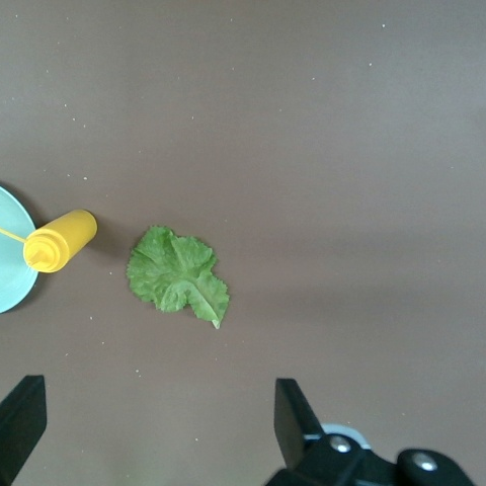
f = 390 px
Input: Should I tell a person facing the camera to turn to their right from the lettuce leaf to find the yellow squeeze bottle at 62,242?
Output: Yes.
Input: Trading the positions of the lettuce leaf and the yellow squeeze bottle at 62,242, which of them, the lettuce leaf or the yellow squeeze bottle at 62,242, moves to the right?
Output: The yellow squeeze bottle.
